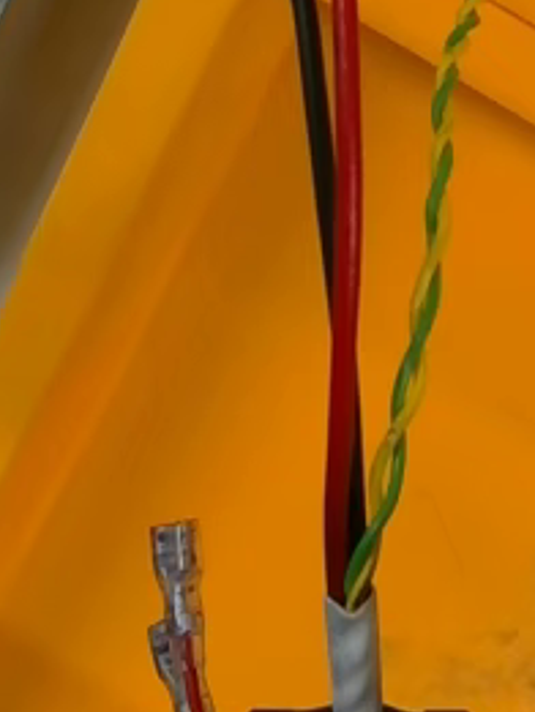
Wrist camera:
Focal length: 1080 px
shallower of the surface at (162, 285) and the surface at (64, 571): the surface at (162, 285)
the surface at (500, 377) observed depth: 28.0cm
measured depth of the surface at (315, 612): 32.1cm
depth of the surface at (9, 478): 26.0cm
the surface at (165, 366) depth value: 30.2cm
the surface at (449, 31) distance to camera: 18.6cm
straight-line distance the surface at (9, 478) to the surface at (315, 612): 10.6cm
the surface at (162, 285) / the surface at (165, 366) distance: 2.4cm
